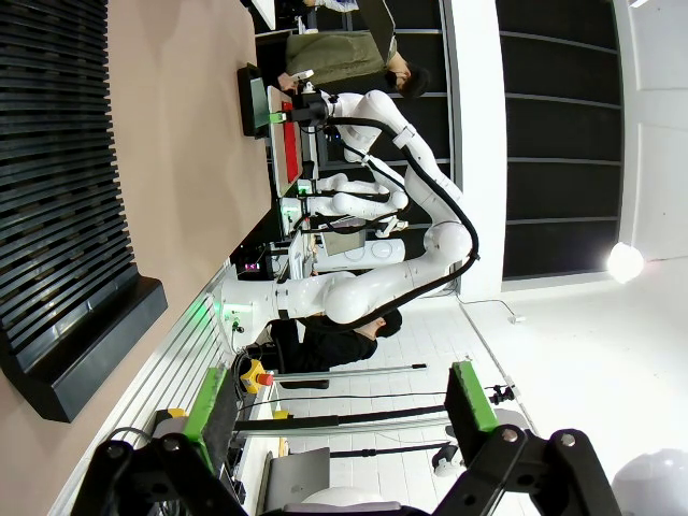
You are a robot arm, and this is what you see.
(1) Report the point-to-point distance between the point at (434,356) and the point at (348,469). Answer in meters.
Solution: Estimated: 1.80 metres.
(2) The point at (416,109) or the point at (40,192): which one is farther away from the camera?
Solution: The point at (416,109) is deeper.
(3) Report the depth value at the point at (631,168). Answer in meters.
Solution: It's about 4.66 metres away.
